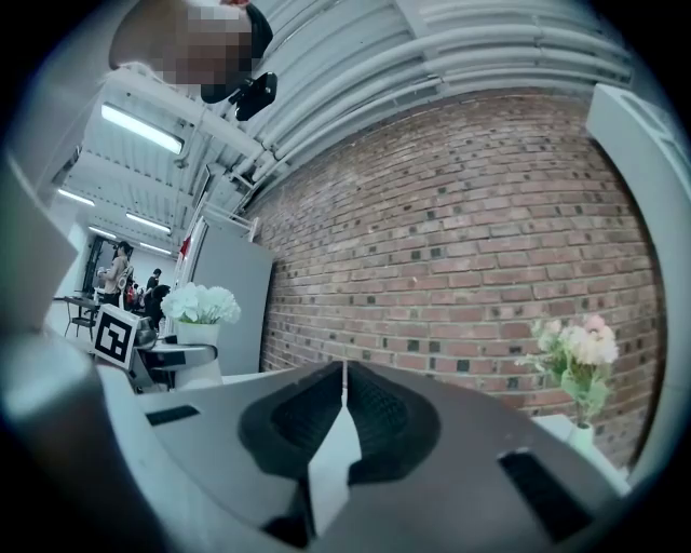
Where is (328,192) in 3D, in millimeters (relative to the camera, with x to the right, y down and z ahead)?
(-122, -602, 1063)

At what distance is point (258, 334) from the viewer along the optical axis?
990 mm

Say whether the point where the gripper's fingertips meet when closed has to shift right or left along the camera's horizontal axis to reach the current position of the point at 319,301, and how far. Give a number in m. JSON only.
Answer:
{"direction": "left", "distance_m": 0.140}

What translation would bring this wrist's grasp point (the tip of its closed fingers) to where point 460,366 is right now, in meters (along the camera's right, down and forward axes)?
(0.389, 0.242, 0.332)

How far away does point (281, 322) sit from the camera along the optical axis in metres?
1.024

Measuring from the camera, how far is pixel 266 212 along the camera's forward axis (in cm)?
165.7

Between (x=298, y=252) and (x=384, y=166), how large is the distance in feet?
2.535

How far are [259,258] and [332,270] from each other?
1.822 ft

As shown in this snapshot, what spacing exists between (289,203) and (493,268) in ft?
4.995

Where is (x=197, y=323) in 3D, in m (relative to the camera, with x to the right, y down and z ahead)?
(-0.217, 0.066, 0.183)

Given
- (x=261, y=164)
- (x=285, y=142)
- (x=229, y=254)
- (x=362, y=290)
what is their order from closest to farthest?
(x=362, y=290), (x=229, y=254), (x=285, y=142), (x=261, y=164)

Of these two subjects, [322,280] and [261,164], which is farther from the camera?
[261,164]

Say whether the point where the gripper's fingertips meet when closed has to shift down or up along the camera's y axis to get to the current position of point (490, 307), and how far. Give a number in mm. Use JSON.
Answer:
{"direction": "down", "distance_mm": 43}

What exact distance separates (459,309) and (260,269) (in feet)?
3.724

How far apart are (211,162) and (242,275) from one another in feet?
7.048

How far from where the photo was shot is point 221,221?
136.9cm

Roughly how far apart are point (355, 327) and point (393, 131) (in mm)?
1279

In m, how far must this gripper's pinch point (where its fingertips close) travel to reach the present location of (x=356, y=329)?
0.622

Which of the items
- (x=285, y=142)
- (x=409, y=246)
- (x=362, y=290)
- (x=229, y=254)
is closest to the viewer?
(x=409, y=246)

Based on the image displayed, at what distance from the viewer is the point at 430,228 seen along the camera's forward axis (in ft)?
2.022

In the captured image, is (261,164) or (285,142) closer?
(285,142)

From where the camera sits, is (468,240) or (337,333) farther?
(337,333)

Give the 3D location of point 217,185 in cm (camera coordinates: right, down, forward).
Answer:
(-172.7, -125.2, 167.3)

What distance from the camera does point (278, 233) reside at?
1340mm

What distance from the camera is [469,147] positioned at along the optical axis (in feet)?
1.841

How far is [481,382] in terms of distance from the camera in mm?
384

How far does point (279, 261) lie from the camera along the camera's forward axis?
121.1cm
